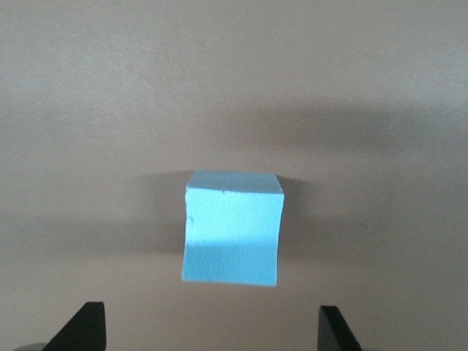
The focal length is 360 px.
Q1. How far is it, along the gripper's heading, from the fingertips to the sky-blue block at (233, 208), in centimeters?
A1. 5.0 cm.

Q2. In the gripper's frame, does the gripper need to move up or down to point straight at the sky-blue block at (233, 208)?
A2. Up.

